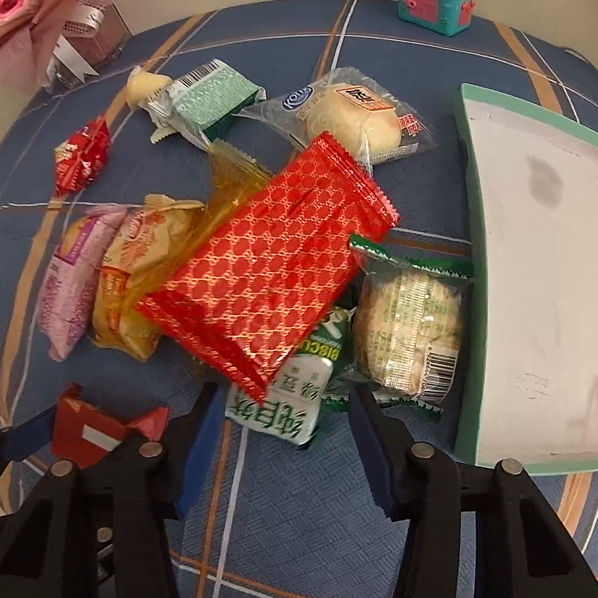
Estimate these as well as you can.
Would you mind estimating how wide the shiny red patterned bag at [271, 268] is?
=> 5.3 cm.
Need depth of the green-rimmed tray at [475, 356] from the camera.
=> 11.7 cm.
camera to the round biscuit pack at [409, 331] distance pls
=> 11.9 cm.
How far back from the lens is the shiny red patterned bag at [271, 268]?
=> 11.9 cm.
